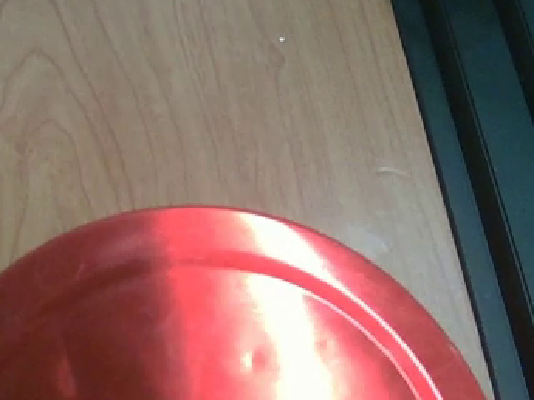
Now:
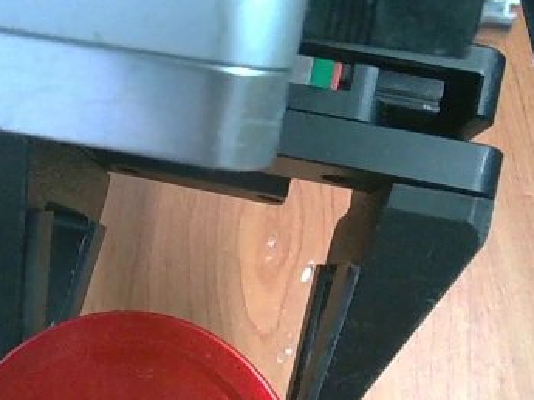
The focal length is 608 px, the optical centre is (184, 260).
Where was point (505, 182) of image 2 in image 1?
[355, 157]
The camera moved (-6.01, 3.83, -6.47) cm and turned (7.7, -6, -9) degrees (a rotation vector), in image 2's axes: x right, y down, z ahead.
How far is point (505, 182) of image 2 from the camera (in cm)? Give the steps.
Match in image 1: (355, 157)
Lens distortion: small
Without the rotation = (355, 157) rotated by (-7.7, 6, 9) degrees = (432, 271)
Parallax in y = 271 - 182 = 89 px
Pixels from centre = 271 - 260 = 11 px
Depth = (focal length · move down - pixels from centre · move ahead) / parallax = (608 · 3.83 - 11 · (-6.47)) / 89 = (2328.64 - (-71.17)) / 89 = 2399.81 / 89 = 27.0 cm
